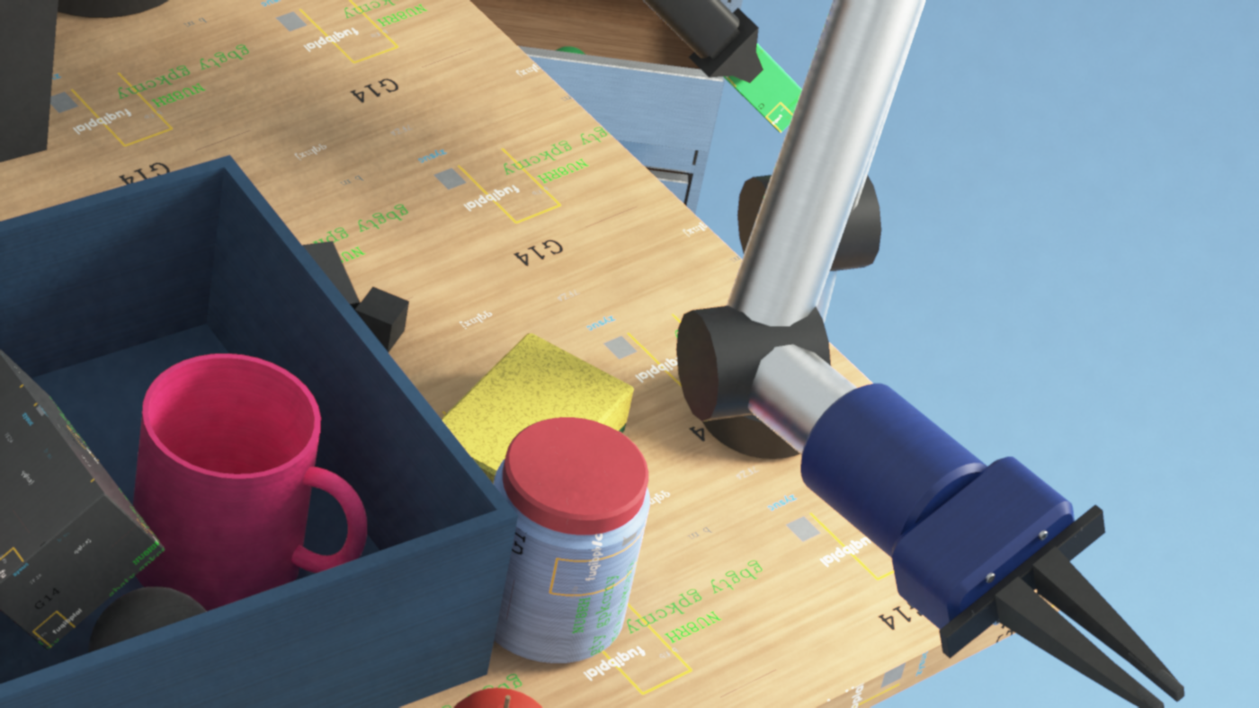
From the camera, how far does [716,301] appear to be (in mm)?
2365

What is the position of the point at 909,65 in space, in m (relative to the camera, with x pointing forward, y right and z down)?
(4.050, 0.280, -0.289)

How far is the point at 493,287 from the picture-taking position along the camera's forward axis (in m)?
2.344

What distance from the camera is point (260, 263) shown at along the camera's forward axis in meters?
2.197

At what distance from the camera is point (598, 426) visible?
6.921 ft

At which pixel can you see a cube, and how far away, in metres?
[384, 315], 2.278 metres

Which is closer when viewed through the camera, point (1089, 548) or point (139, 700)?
point (139, 700)

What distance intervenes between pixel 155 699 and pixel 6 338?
0.303 metres

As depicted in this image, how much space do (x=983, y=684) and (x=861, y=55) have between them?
1.508m

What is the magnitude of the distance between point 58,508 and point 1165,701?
1681 millimetres

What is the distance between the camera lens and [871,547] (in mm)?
2237

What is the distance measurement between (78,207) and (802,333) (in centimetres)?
41.1

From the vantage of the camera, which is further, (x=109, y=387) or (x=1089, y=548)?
(x=1089, y=548)

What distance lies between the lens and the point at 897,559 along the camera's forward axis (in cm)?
192.2

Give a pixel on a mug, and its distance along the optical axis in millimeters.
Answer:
(229, 513), 2066 millimeters

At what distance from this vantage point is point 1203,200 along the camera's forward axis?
396.5 centimetres

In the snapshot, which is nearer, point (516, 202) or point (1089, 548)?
point (516, 202)

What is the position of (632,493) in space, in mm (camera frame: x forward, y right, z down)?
(2077, 2, 72)

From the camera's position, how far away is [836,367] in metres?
2.339
